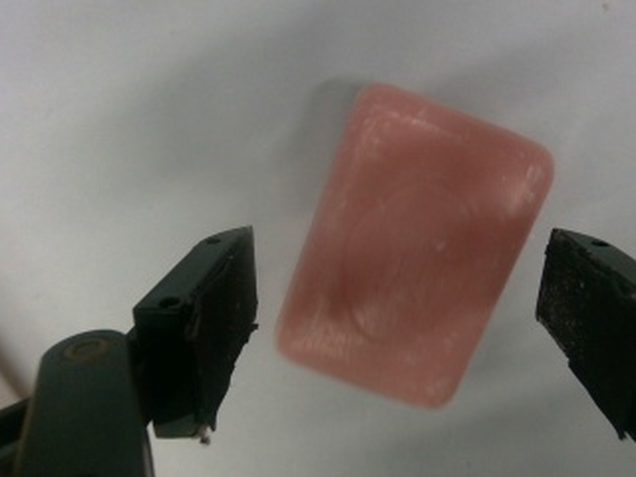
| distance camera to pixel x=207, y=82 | 13 centimeters |
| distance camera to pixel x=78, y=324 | 15 centimeters |
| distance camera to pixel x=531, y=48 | 12 centimeters |
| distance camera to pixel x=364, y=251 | 11 centimeters |
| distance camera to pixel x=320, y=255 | 11 centimeters |
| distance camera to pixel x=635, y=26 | 11 centimeters |
